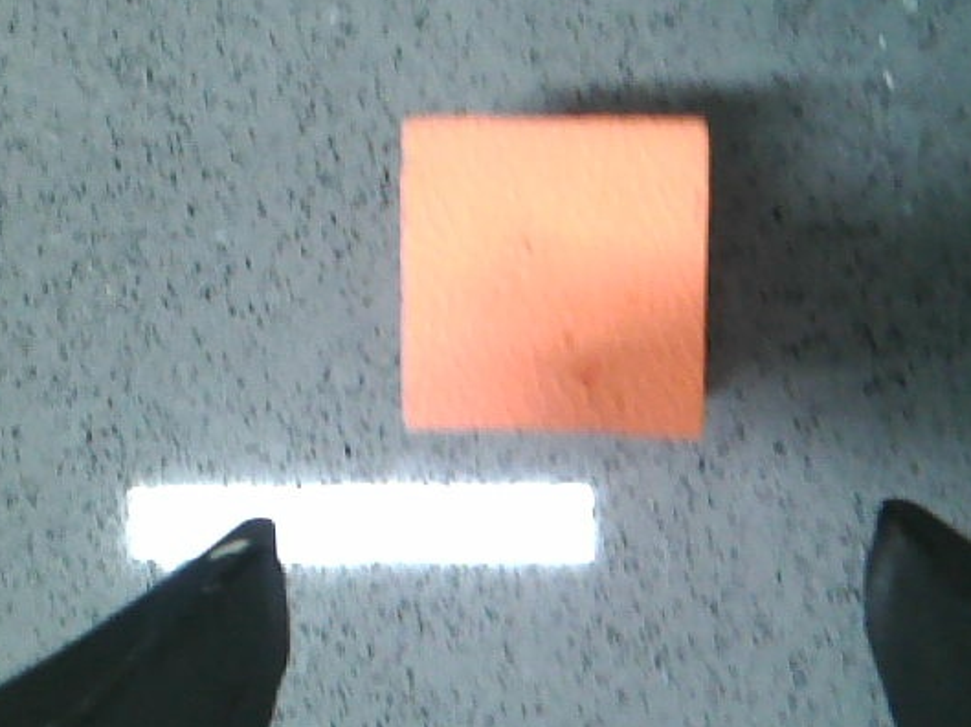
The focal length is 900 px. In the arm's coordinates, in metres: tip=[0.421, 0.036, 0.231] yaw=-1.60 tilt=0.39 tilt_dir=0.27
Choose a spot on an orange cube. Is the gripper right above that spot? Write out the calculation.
Orange cube: at (553, 232)
Where the gripper would land: (648, 456)
Offset right in the image: about -0.014 m
Offset up in the image: about 0.052 m
Image right, in the arm's axes = (cos(yaw), sin(yaw)) = (cos(-1.60), sin(-1.60)) = (-0.029, -1.000)
Image up, in the arm's axes = (-sin(yaw), cos(yaw)) = (1.000, -0.029)
Move = offset right * image right + offset up * image up = -0.014 * (-0.029, -1.000) + 0.052 * (1.000, -0.029) = (0.052, 0.012) m
New position = tip + move = (0.421, 0.036) + (0.052, 0.012) = (0.473, 0.048) m
Distance to move = sqrt(0.052^2 + 0.012^2) = 0.053 m
Lined up (within 0.02 m)? 0.053 >= 0.02, so no
